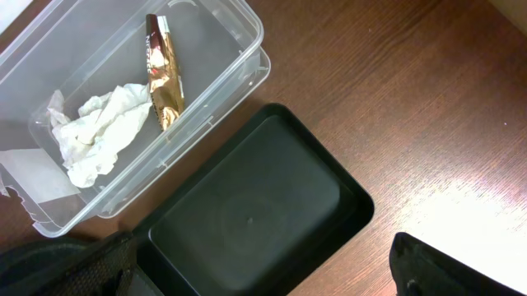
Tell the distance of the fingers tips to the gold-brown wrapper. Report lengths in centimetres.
about 28.8 cm
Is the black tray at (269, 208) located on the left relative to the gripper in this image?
no
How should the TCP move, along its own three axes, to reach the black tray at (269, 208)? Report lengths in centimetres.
1.0 cm right, 15.4 cm down and 22.2 cm forward
